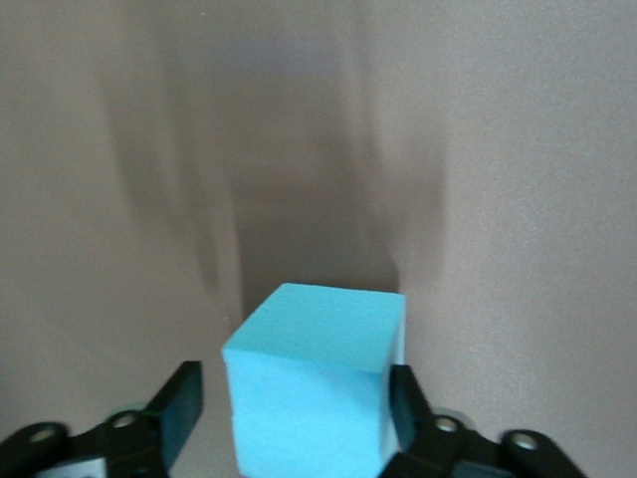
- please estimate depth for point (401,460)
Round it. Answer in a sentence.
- Relative to the camera, point (401,460) sits at a depth of 0.09 m.
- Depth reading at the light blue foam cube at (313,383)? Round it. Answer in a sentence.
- Looking through the camera, the light blue foam cube at (313,383) is about 0.13 m away.
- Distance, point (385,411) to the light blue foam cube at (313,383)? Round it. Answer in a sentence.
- The distance of point (385,411) from the light blue foam cube at (313,383) is about 0.03 m.
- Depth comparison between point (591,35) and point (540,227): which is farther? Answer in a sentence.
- Looking at point (591,35) and point (540,227), the one further back is point (540,227).
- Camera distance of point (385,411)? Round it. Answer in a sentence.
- The camera's distance to point (385,411) comes out to 0.14 m.
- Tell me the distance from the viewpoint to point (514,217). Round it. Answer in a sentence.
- In this image, the depth of point (514,217) is roughly 0.16 m.
